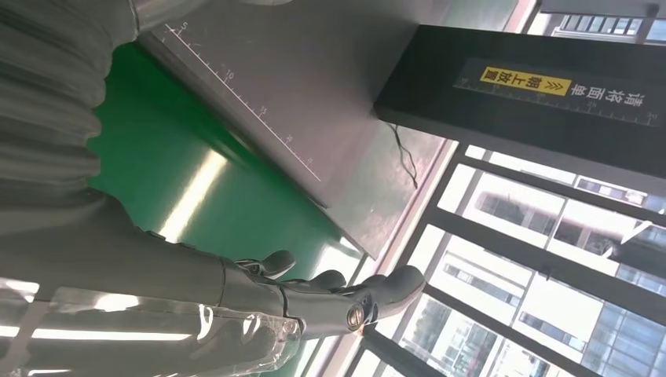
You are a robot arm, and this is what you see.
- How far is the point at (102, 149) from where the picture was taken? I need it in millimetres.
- roughly 249 millimetres
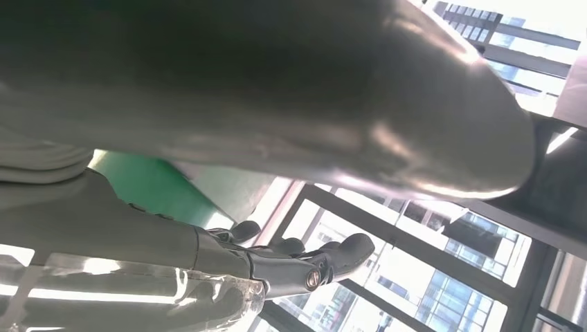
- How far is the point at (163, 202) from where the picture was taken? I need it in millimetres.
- roughly 484 millimetres
